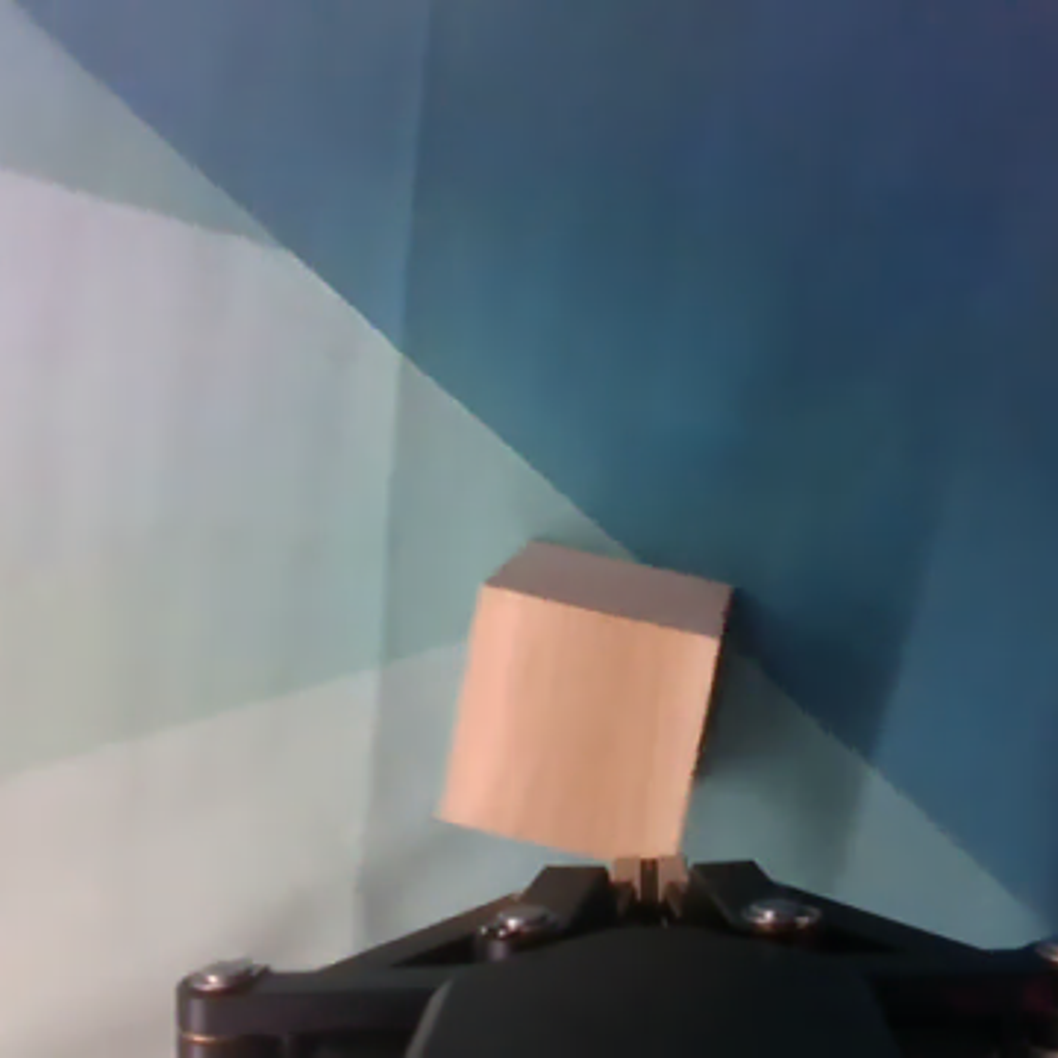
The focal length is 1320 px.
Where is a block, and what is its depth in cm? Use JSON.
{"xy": [595, 636], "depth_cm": 30.7}
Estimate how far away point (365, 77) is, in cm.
34.6
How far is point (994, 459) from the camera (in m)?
0.348
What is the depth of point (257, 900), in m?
0.390
